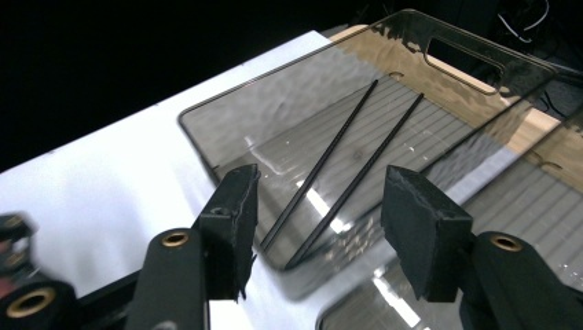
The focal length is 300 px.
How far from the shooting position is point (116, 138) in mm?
344

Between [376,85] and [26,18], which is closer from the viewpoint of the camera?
[376,85]

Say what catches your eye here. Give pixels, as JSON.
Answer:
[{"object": "clear bin", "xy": [289, 117]}]

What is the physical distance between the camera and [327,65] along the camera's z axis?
0.984 feet

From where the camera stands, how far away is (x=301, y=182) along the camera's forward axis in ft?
0.91

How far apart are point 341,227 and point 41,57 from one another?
0.51 meters

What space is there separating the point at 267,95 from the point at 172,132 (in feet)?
0.43

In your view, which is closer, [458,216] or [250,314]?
[458,216]

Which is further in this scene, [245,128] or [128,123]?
[128,123]

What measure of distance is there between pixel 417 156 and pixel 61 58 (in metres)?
0.53

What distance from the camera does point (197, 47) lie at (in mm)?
602

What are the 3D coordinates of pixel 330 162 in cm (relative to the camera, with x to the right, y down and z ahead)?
(3.8, -0.2, 28.8)

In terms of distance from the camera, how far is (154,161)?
0.32 m

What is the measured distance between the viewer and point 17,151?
0.48 metres

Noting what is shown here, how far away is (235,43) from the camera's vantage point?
65.8cm

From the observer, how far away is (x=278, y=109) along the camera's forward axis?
29.7 centimetres

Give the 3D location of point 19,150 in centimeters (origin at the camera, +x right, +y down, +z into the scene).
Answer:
(-44.3, -2.4, 48.5)

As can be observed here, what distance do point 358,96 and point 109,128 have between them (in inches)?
11.69
